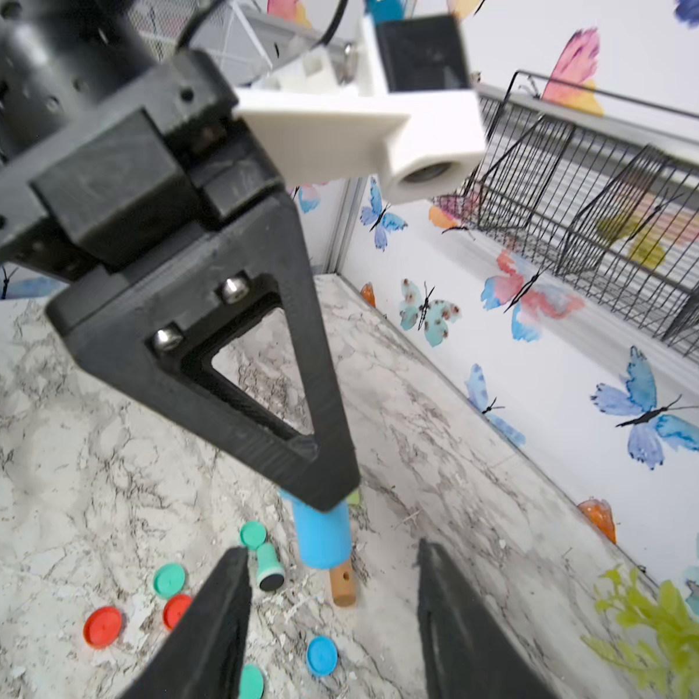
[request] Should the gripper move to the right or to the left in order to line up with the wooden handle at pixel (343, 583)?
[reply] right
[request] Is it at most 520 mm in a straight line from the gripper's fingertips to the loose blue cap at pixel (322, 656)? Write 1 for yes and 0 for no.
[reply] 1
